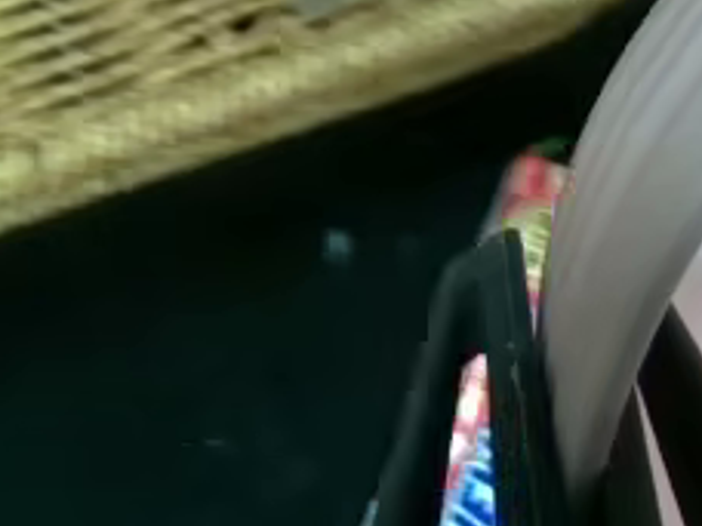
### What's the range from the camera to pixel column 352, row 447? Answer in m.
It's about 0.231m away.

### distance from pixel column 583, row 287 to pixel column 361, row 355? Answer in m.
Roughly 0.143m.

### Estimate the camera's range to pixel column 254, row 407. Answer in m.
That's 0.228m.

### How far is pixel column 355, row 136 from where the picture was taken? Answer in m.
Estimated at 0.232m.

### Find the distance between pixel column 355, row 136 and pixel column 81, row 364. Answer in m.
I get 0.079m.

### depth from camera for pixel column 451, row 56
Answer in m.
Roughly 0.180m.

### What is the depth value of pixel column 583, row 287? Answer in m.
Looks like 0.091m.

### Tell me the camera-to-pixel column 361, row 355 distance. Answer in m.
Roughly 0.232m from the viewpoint.

